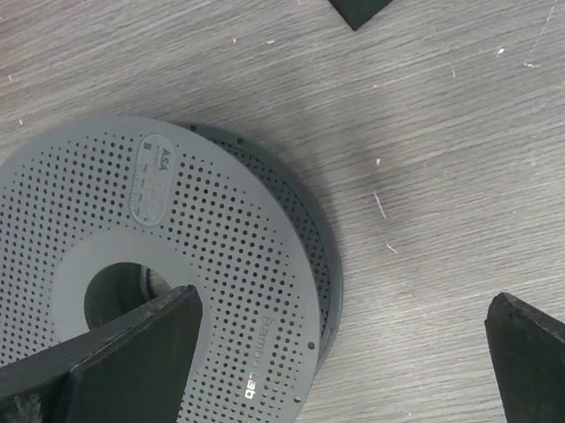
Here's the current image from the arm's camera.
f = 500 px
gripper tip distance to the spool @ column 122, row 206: 15 centimetres
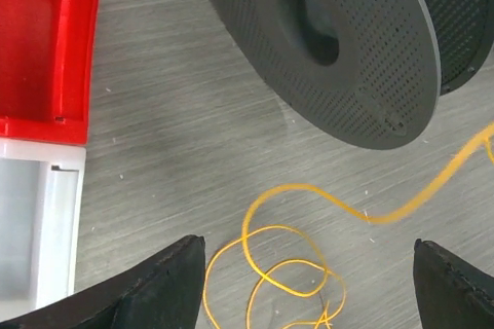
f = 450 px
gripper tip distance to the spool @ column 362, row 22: 15 centimetres
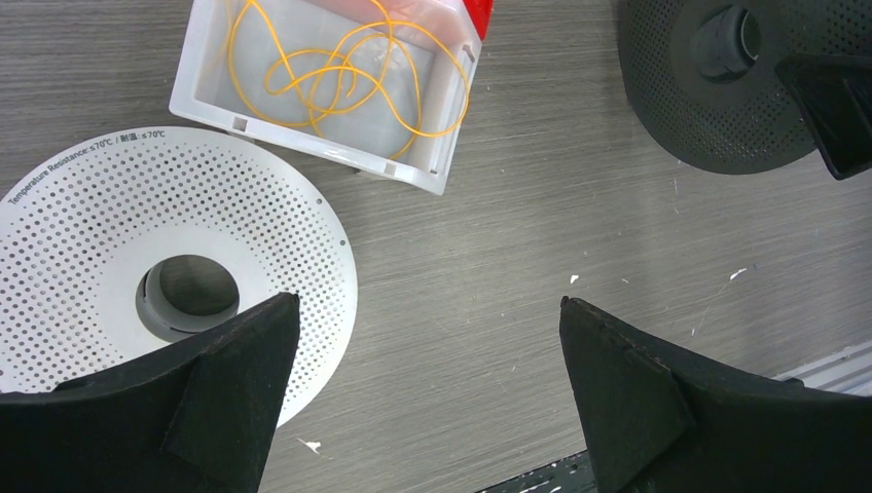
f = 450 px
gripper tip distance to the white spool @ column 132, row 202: 19 centimetres
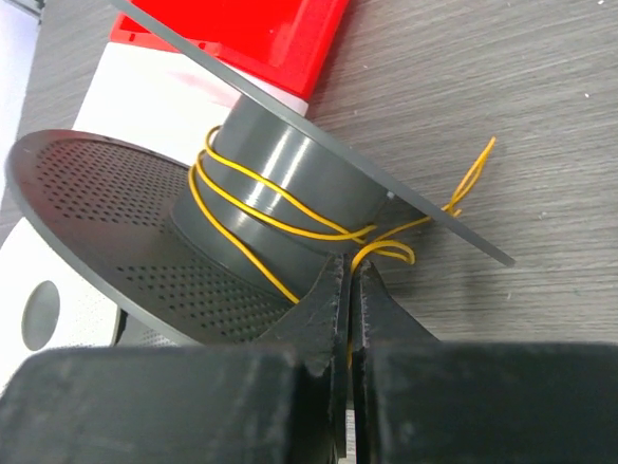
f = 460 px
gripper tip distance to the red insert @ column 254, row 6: 35 centimetres
